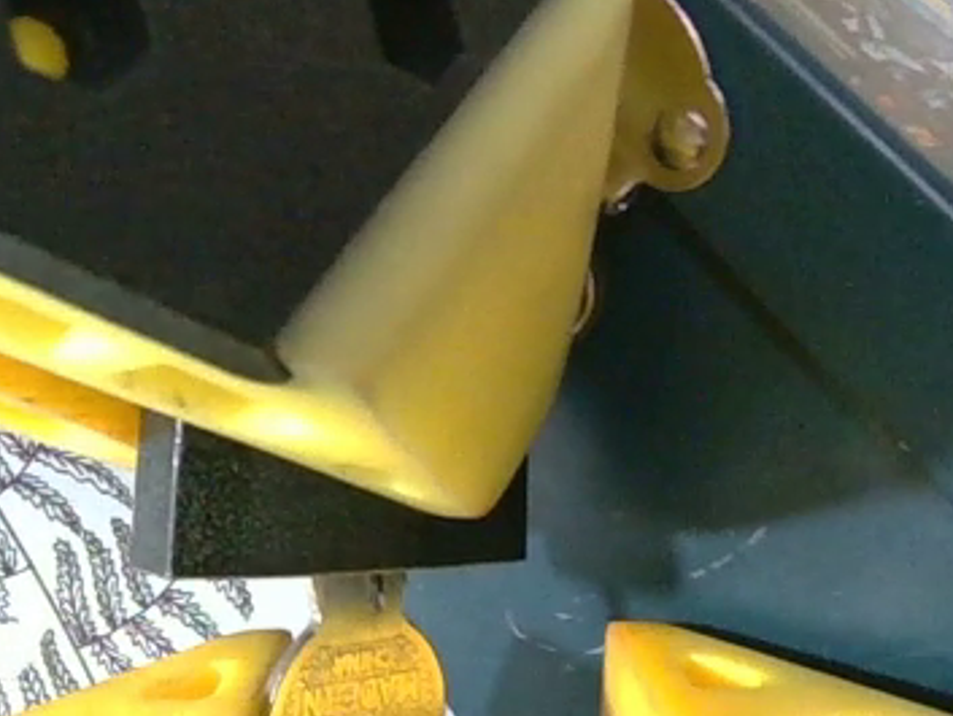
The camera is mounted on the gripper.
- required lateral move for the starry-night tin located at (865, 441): right
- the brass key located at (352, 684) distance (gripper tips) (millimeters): 16
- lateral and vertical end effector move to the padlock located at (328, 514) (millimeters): 9 left, 26 up
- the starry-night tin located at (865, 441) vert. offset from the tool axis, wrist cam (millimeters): 27 up
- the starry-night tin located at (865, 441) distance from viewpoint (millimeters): 78
